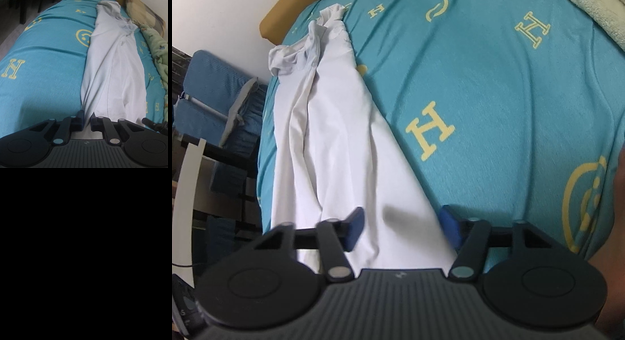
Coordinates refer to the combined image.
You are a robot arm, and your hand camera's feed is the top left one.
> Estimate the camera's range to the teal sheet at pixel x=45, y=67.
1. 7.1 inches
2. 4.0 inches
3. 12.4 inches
1
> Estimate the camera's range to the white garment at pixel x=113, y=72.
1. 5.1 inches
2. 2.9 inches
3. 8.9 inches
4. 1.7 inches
3
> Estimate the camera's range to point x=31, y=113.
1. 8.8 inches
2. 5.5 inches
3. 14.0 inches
2
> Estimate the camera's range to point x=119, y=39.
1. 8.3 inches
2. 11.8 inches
2
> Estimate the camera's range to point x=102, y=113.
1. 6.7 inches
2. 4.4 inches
1
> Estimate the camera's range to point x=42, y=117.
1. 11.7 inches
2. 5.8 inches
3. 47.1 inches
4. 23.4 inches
2
